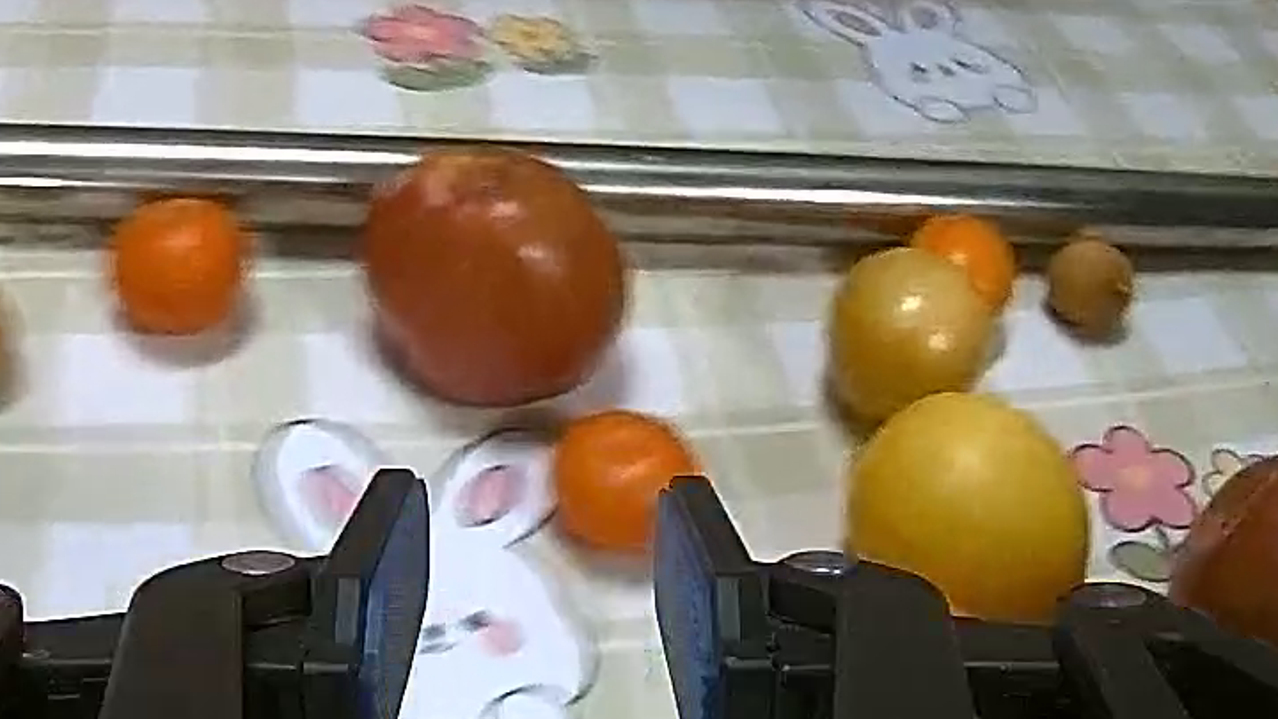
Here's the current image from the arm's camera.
If this photo were rotated 90 degrees clockwise, would the smaller orange at 180,258 end up nearer the bottom or top? Answer: Top
If a laser pointer's dot moved from the yellow fruit at 968,497 to the smaller orange at 180,258 on a screen displaying this picture, would it travel right or left? Answer: Left
Which vertical line of a 3x3 composition grid lies farther from the yellow fruit at 968,497: left or right? Answer: Left
In a Cartesian frame with y pointing up over the image, would subtracting the y of the smaller orange at 180,258 from the y of the yellow fruit at 968,497 give a negative or positive number? Answer: Negative
With scissors working up from the picture's bottom, which of the yellow fruit at 968,497 or the smaller orange at 180,258 do they reach first? Answer: The yellow fruit
